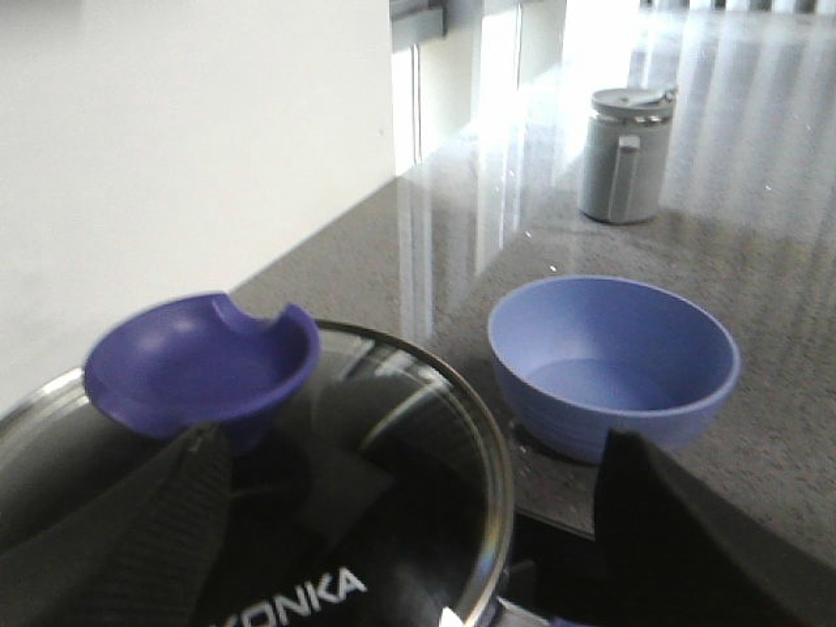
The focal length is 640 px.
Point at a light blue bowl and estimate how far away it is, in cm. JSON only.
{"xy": [598, 353], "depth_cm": 46.0}
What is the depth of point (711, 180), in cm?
78.2
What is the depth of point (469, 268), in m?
0.60
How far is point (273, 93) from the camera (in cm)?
55.8
